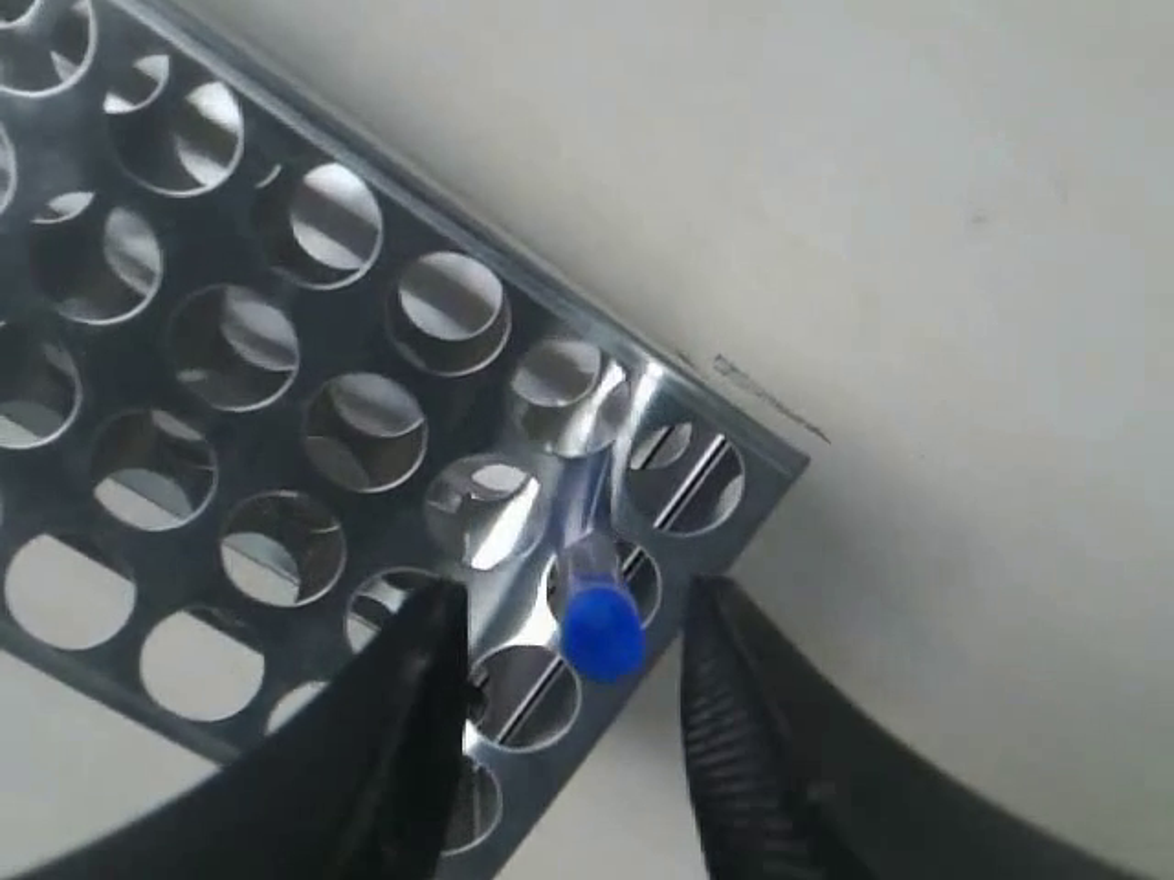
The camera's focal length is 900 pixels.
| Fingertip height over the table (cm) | 13 |
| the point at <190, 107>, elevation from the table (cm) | 9 |
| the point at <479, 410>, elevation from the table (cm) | 9 |
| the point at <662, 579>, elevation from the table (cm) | 9 |
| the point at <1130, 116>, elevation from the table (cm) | 0 |
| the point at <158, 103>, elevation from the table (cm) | 9 |
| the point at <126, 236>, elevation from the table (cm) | 8 |
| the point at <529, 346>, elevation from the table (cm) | 9 |
